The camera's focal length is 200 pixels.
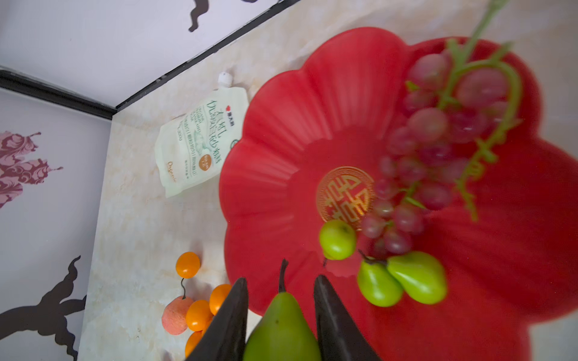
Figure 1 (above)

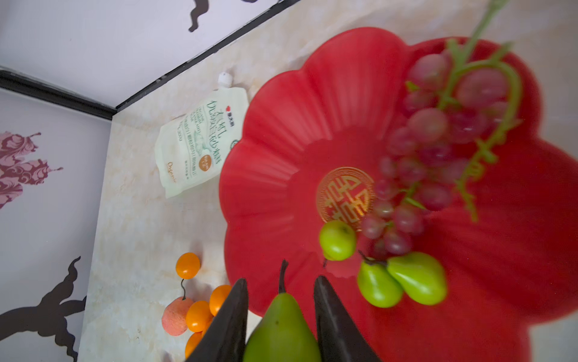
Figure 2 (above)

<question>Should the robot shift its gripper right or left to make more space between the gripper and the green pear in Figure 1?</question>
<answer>left</answer>
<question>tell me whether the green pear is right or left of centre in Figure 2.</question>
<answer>right</answer>
